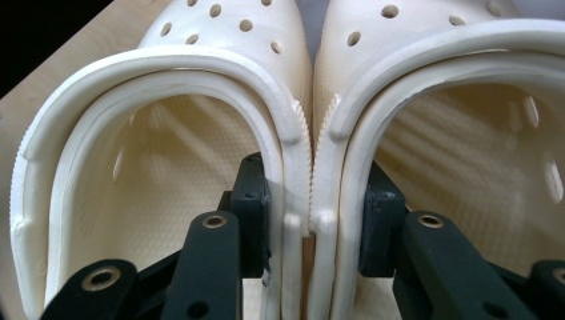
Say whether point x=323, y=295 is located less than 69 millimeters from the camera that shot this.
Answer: no
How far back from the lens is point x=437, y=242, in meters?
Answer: It's about 0.064 meters away.
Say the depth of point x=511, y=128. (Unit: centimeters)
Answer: About 15.7 centimeters.
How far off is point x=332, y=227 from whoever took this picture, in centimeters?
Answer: Looks like 8.6 centimeters.
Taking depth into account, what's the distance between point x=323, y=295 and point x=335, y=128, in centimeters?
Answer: Close to 5.3 centimeters.
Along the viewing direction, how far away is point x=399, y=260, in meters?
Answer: About 0.076 meters from the camera.
